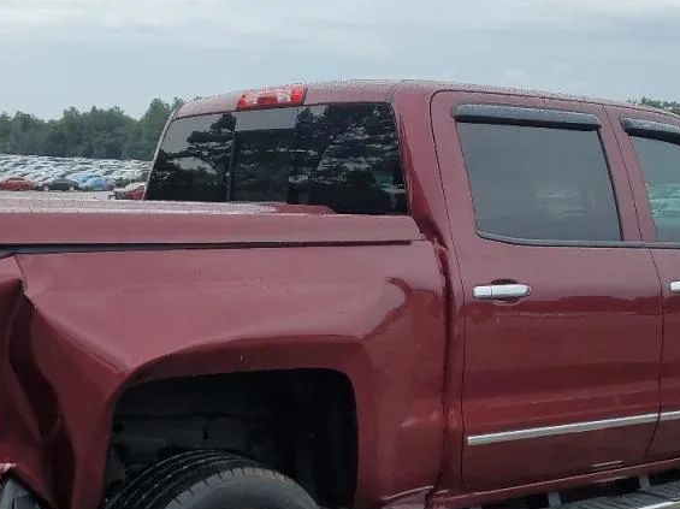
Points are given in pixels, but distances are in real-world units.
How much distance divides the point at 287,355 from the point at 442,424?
726mm

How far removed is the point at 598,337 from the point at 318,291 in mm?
1326

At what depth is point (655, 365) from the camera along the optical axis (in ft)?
15.5

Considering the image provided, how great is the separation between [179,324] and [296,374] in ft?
2.12

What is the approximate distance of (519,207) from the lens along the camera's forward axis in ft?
14.5

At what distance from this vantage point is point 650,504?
473cm

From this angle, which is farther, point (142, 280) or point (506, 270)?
point (506, 270)

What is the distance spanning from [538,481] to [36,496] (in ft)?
6.74

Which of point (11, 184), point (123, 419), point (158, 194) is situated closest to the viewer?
point (123, 419)

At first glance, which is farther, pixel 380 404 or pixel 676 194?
pixel 676 194

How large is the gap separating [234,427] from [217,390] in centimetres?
23

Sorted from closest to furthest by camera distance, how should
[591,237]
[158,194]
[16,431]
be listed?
[16,431] → [591,237] → [158,194]

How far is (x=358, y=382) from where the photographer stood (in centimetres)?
375

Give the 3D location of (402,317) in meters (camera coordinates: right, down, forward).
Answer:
(0.20, 0.20, 3.86)

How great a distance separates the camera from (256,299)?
11.4ft

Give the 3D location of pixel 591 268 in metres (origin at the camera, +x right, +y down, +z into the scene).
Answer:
(0.91, 0.06, 4.50)

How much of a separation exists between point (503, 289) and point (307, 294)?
843mm

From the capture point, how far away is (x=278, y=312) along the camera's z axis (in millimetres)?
3521

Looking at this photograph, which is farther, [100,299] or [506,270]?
[506,270]

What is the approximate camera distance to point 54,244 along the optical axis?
3106 millimetres

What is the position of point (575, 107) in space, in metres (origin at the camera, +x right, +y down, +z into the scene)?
(0.90, -0.56, 4.82)

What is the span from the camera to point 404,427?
153 inches

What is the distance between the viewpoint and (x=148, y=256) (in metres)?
3.30
